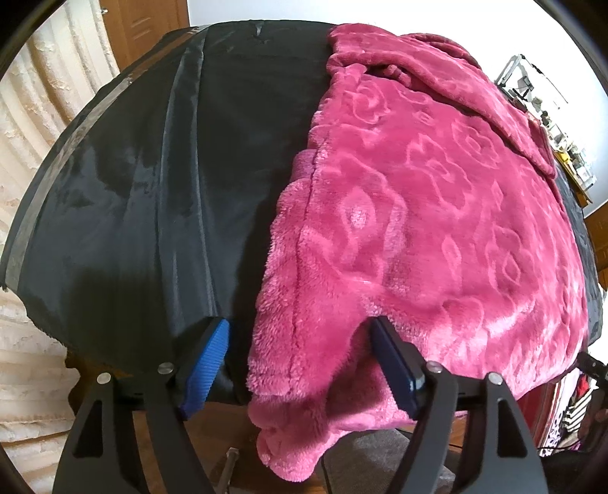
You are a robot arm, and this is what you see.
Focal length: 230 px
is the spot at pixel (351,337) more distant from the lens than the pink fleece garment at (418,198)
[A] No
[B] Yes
A
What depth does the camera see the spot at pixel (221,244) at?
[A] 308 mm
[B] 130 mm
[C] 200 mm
B
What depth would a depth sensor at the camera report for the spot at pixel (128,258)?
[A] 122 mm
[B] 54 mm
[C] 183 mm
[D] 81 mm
A
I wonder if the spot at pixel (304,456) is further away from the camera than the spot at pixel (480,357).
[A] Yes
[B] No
B
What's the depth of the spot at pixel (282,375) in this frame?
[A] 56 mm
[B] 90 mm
B
